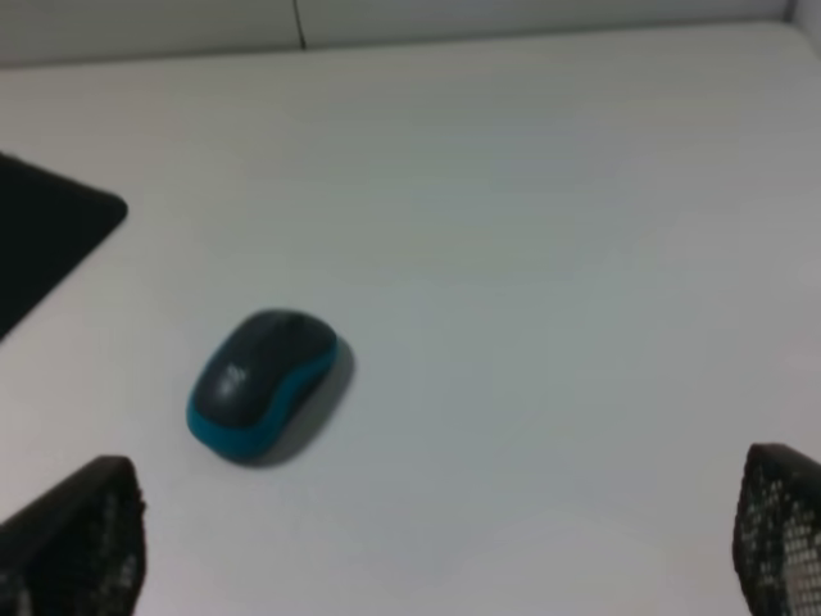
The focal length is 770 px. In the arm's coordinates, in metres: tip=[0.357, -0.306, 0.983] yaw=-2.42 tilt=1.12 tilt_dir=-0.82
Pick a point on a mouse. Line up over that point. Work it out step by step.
Mouse: pixel (263, 383)
Spot straight below the gripper: below the image
Error right in the image ≈ -0.093 m
Error up in the image ≈ 0.184 m
Image right, in the arm's axes = (cos(yaw), sin(yaw)) = (cos(-2.42), sin(-2.42)) = (-0.751, -0.661)
Image up, in the arm's axes = (-sin(yaw), cos(yaw)) = (0.661, -0.751)
Move = error right × image right + error up × image up = -0.093 × (-0.751, -0.661) + 0.184 × (0.661, -0.751) = (0.191, -0.077) m
Goal = tip + move = (0.357, -0.306) + (0.191, -0.077) = (0.548, -0.383) m
Distance to move = √(0.191² + (-0.077)²) = 0.206 m
Lined up already (within 0.02 m)? 0.206 ≥ 0.02, so no
